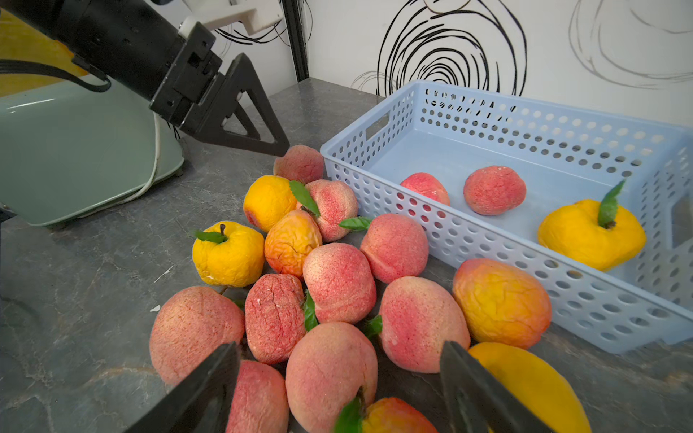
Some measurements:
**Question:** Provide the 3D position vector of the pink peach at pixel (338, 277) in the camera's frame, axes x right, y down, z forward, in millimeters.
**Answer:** (-1, 48, 201)

